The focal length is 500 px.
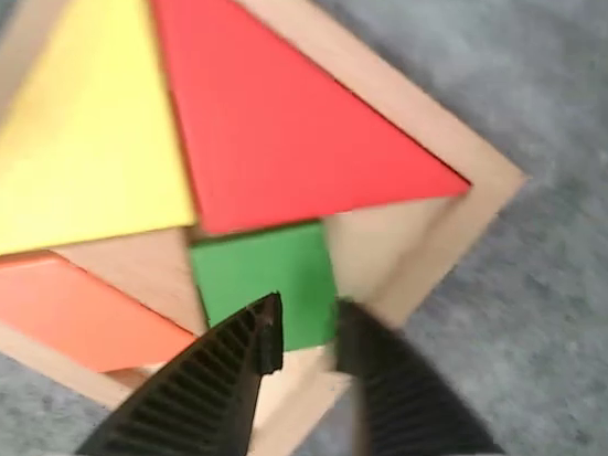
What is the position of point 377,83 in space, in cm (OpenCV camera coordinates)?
(1.8, -3.5, 12.0)

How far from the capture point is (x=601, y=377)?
15.7 cm

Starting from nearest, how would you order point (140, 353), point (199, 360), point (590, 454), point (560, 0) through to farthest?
point (199, 360) < point (560, 0) < point (140, 353) < point (590, 454)

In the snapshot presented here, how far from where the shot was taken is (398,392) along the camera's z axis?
3.70 inches

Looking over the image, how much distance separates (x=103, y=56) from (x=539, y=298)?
135 mm

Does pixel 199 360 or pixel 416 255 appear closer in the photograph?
pixel 199 360

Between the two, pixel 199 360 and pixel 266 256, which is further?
pixel 266 256

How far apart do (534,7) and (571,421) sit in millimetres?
127

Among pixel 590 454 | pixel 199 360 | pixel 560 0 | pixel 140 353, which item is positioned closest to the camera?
pixel 199 360

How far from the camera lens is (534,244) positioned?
0.142 m

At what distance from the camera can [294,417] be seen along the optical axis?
0.495 feet

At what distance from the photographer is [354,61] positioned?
0.118m

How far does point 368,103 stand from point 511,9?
0.138ft

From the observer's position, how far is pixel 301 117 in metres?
0.122

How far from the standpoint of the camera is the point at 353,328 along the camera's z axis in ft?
0.374

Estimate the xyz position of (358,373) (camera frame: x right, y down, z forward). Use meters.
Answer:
(0.011, 0.029, 0.101)

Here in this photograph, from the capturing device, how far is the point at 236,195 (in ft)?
0.419

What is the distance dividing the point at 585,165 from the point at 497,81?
0.034 meters

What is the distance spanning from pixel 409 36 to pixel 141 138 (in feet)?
0.232

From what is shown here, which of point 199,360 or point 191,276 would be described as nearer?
point 199,360

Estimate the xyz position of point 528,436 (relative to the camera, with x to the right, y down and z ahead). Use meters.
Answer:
(0.073, 0.068, 0.164)

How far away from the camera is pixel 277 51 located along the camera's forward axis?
11.7cm

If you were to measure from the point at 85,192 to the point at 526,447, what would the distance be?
15.7 centimetres
